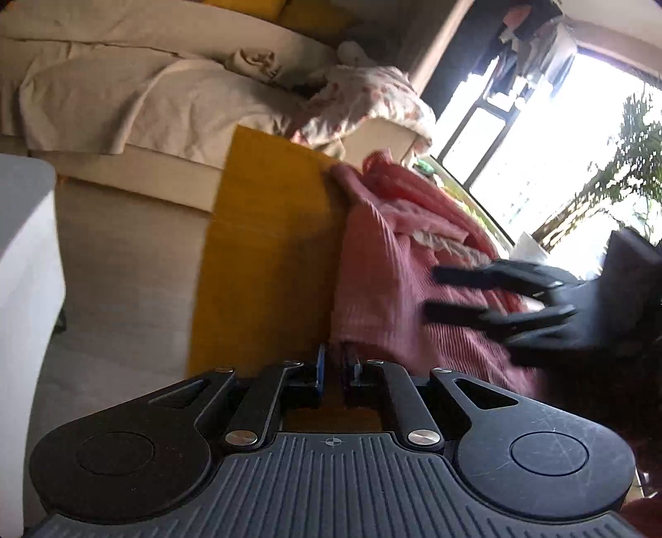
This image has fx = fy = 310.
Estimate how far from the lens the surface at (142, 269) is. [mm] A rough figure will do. 764 mm
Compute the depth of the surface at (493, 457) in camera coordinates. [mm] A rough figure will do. 50 mm
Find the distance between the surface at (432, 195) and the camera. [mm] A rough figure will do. 395 mm
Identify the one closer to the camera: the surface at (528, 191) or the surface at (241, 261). The surface at (241, 261)
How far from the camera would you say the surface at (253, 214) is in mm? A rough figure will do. 273 mm
